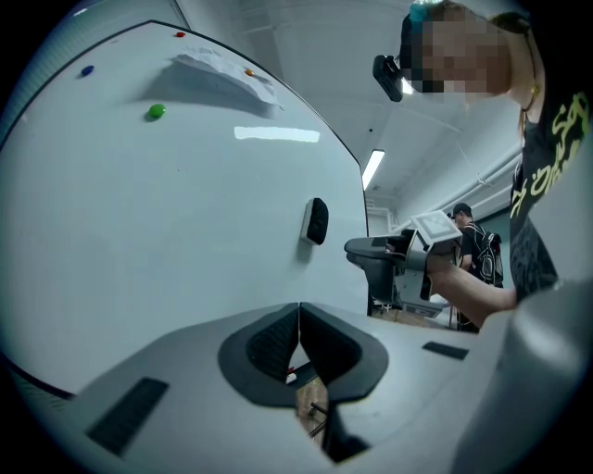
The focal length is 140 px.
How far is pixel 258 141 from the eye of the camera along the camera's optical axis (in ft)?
0.87

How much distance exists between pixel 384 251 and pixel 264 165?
10.97 inches

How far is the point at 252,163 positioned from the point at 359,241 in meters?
0.25

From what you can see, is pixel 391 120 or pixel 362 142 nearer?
pixel 391 120

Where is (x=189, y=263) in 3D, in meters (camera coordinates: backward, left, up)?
(-0.161, 0.144, -0.037)

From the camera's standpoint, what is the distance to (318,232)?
318 millimetres

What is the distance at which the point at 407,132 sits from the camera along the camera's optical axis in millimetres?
1777

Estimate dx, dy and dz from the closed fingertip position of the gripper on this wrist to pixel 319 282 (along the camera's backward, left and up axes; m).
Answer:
(-0.230, -0.050, -0.065)

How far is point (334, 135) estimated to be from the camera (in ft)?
1.87

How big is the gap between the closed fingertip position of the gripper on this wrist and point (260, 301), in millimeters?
148

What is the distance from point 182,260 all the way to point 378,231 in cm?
433.9

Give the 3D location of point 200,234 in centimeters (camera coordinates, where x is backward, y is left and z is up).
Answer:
(-17.6, 13.6, 0.2)

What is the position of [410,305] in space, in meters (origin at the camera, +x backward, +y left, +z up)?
(-0.152, -0.160, -0.097)

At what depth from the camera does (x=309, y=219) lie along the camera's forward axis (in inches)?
12.61

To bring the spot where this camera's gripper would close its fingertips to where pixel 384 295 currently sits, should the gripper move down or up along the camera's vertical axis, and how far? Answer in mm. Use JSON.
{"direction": "down", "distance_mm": 56}

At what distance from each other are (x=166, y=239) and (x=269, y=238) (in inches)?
6.45

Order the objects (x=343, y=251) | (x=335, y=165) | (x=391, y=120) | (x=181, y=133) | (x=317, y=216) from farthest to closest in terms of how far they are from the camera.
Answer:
(x=391, y=120), (x=335, y=165), (x=343, y=251), (x=317, y=216), (x=181, y=133)

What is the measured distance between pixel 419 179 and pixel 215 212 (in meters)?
4.12

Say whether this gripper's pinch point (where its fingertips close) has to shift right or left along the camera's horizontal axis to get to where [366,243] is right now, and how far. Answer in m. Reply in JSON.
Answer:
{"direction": "right", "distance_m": 0.112}

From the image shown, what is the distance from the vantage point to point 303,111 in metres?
0.42

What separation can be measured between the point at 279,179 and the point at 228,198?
12.8cm

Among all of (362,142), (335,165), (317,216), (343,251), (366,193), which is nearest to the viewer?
(317,216)

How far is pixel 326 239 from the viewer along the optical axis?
1.266ft

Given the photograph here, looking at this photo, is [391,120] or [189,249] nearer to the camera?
[189,249]

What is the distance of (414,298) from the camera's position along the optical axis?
0.15m

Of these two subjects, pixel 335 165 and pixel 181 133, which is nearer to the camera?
pixel 181 133

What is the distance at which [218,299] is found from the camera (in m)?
0.18
